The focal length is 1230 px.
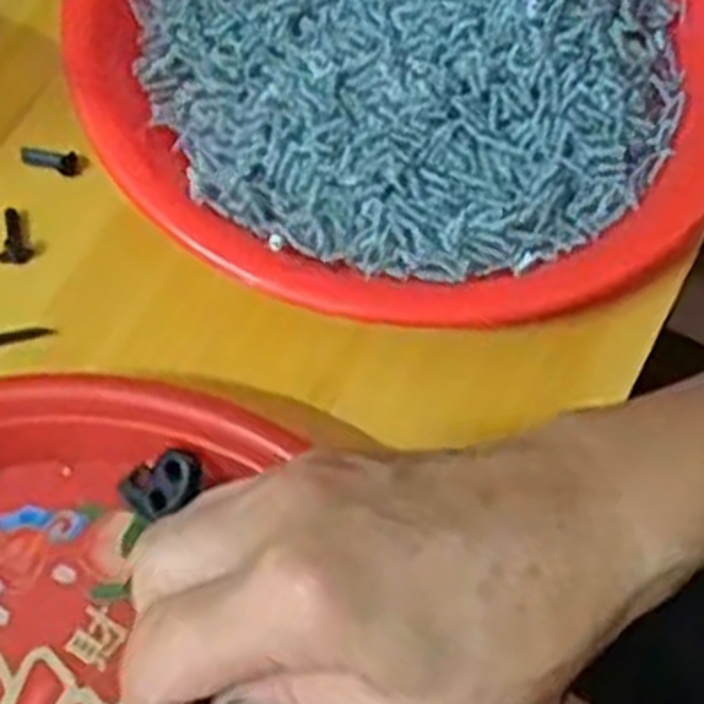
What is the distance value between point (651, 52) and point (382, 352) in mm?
142

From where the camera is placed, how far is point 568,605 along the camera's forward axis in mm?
253

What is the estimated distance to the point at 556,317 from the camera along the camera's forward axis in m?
0.374

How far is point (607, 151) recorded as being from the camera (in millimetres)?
390

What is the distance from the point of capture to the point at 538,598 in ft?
0.828

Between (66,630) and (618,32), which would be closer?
(66,630)

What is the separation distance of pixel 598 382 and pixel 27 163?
19.6cm

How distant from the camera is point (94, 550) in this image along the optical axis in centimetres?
35.1

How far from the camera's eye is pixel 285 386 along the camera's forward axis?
0.375 meters

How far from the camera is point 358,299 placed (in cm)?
36.2

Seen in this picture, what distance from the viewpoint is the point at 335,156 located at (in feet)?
1.243

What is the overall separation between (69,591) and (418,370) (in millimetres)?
119

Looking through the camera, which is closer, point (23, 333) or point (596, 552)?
point (596, 552)

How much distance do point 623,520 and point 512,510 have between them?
0.024 meters

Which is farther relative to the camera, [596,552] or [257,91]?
[257,91]

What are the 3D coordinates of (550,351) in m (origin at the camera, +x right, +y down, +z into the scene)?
(0.061, 0.000, 0.374)

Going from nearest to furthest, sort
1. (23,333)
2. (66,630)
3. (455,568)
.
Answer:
(455,568) → (66,630) → (23,333)

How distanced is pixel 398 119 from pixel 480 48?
0.038 metres

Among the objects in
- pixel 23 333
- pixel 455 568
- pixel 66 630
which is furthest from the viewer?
pixel 23 333

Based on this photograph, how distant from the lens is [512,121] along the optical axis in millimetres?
388

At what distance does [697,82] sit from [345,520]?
23.0 centimetres

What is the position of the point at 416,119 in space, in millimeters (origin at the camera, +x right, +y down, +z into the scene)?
(20, -73, 384)

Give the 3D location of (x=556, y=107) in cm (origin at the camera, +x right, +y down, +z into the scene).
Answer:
(6.5, -7.8, 38.9)
